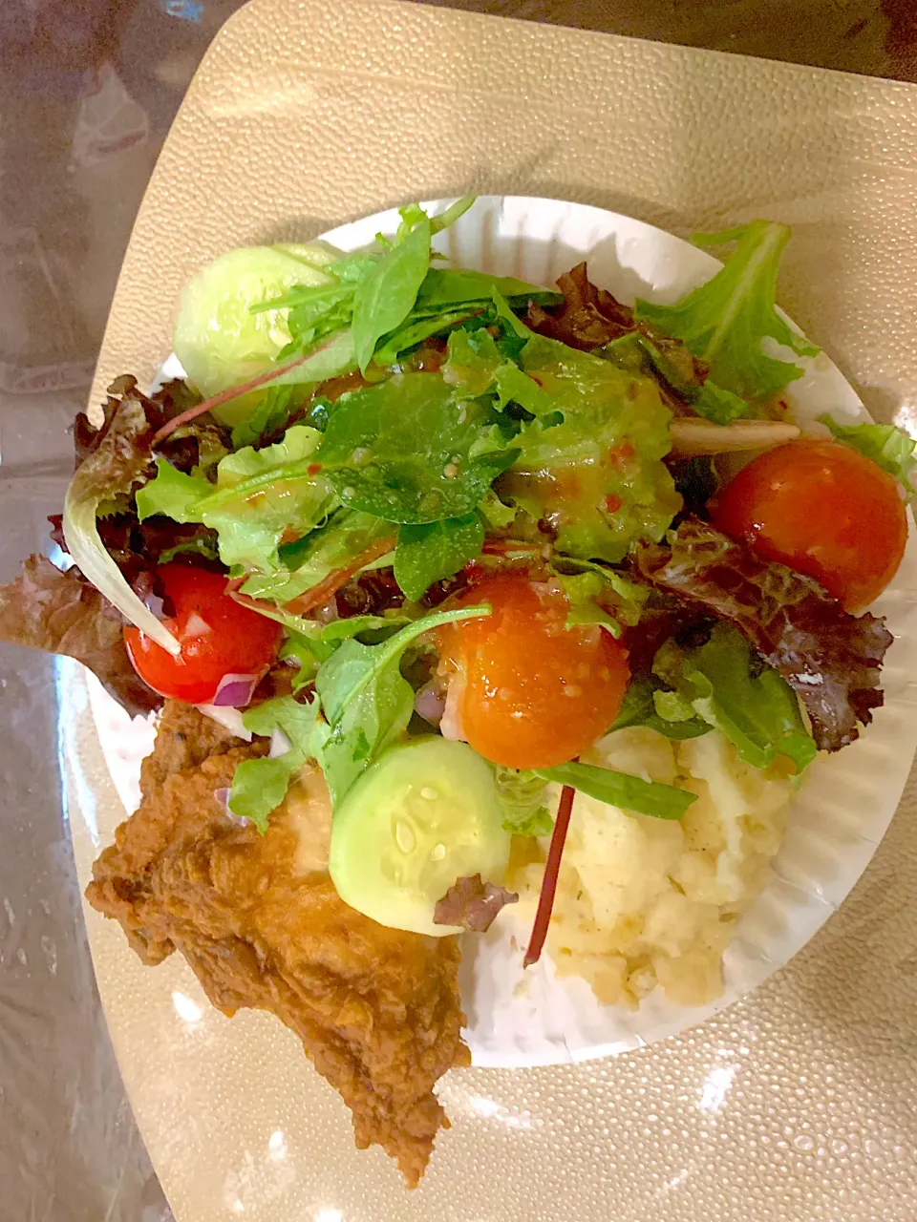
the depth at the cucumber slice at (417, 833)?
=> 22.7cm
Next, the distance between the spot at pixel (823, 54) and the fried chicken piece at (284, 941).
=> 23.5cm
From where this photo was taken, how far away is the mashed potato at (662, 871)?
=> 23.4cm
How far away from the viewer does the spot at pixel (796, 916) sit?
=> 24.3cm
Work out whether the spot at pixel (844, 9) or the cherry tomato at (821, 517) is the more distant one.
=> the spot at pixel (844, 9)
So how far away from us is the fried chicken piece at (284, 941) in this picture?
=> 23.6cm
Distance between the spot at pixel (844, 9) and the cherry tomato at (821, 517) please
=> 13.8cm
